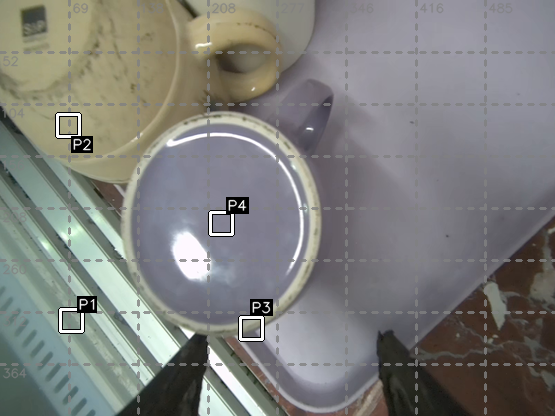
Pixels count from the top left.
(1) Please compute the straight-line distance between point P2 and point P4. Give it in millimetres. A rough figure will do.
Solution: 76
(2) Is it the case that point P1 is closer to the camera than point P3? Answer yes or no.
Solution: No.
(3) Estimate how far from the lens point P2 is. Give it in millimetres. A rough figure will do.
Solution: 100
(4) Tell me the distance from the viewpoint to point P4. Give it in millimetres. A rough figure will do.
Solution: 84
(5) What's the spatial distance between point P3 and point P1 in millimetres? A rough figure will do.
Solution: 195
